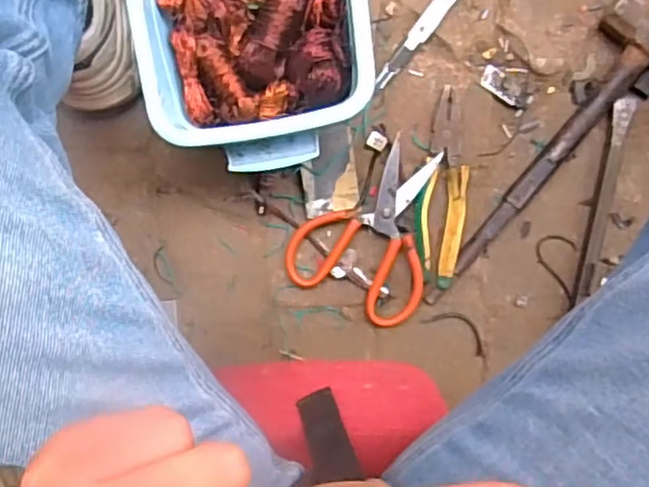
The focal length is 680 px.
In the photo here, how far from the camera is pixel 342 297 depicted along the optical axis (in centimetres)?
73.3

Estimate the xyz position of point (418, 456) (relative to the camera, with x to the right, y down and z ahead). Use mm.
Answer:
(62, 142, 451)

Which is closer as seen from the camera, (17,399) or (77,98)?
(17,399)

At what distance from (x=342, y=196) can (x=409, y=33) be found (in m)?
0.18

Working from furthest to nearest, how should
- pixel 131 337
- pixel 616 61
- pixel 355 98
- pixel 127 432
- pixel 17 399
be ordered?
pixel 616 61
pixel 355 98
pixel 131 337
pixel 17 399
pixel 127 432

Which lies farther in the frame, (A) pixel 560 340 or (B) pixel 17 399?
(A) pixel 560 340

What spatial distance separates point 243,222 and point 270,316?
0.353 feet

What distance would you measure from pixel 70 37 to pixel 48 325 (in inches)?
11.61

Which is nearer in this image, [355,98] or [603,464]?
[603,464]

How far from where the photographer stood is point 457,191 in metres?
0.70

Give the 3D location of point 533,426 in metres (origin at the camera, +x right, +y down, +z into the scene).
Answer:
(0.118, 0.103, 0.385)

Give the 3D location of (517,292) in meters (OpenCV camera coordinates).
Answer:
(0.205, 0.052, 0.726)

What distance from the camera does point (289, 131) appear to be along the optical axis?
0.58 metres

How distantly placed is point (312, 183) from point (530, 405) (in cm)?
37.8

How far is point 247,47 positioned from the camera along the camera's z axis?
0.60 m

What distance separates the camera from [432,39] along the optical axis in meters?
0.69

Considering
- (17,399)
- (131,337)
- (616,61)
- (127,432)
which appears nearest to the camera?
(127,432)

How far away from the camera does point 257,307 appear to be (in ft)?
2.44

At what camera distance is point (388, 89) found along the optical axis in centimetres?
70.4

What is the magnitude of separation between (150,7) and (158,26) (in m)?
0.02

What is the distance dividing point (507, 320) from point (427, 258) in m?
0.11

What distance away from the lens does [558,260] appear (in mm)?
715

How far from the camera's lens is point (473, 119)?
705mm
